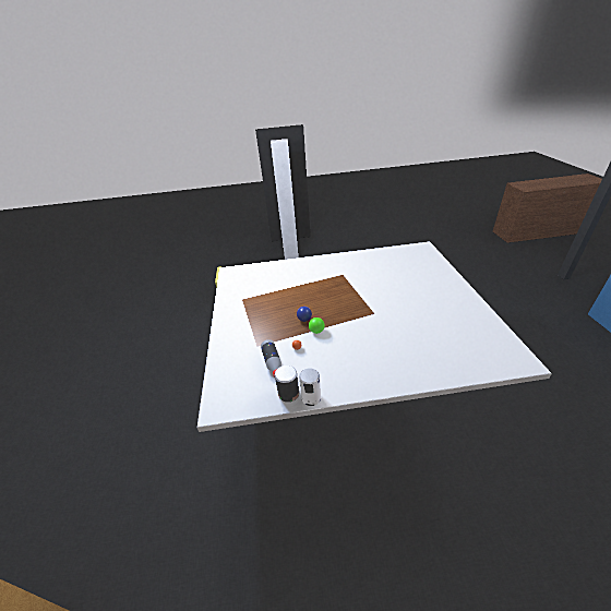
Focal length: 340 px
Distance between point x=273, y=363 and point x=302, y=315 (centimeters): 28.6
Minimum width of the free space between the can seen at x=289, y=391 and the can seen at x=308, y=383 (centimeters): 1.2
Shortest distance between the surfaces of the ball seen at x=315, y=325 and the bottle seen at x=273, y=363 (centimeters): 15.8
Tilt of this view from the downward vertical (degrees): 52
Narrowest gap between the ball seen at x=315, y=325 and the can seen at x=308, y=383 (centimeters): 27.2
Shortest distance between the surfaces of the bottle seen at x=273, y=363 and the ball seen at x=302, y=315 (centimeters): 17.1
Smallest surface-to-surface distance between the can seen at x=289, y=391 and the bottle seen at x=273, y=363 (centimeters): 3.7
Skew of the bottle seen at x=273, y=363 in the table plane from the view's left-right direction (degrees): 72
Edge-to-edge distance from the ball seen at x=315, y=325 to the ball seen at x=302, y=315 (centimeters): 2.8
